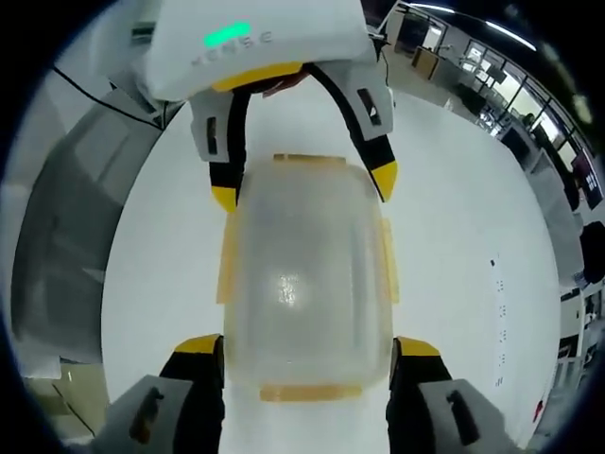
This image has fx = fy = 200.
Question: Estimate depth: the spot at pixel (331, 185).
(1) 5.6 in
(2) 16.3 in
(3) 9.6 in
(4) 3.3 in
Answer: (1) 5.6 in

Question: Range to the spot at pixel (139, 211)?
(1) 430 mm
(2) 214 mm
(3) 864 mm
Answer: (2) 214 mm

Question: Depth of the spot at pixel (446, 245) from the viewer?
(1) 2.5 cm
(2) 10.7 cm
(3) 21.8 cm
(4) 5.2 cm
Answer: (3) 21.8 cm

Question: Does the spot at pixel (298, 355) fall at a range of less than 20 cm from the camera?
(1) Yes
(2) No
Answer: (1) Yes

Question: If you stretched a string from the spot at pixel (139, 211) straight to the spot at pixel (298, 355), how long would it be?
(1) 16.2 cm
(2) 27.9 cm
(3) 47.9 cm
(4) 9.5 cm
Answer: (2) 27.9 cm

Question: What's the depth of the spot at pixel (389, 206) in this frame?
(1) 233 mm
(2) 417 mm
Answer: (1) 233 mm

